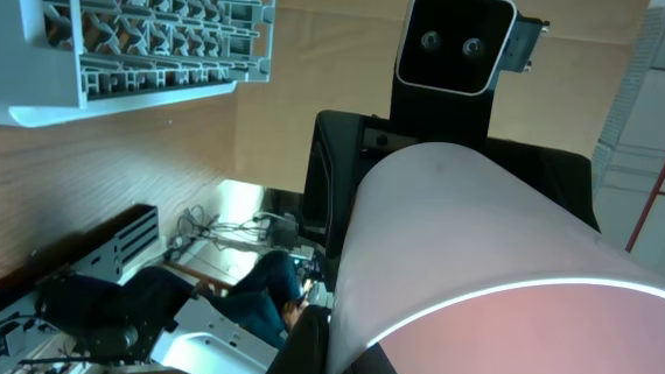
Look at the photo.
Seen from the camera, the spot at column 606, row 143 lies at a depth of 287 cm.
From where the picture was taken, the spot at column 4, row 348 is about 36 cm away.
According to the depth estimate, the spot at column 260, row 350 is 40 cm from the camera.
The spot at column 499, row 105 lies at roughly 78 cm from the camera.
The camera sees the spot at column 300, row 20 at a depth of 79 cm.
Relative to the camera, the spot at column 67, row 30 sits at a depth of 30 cm.
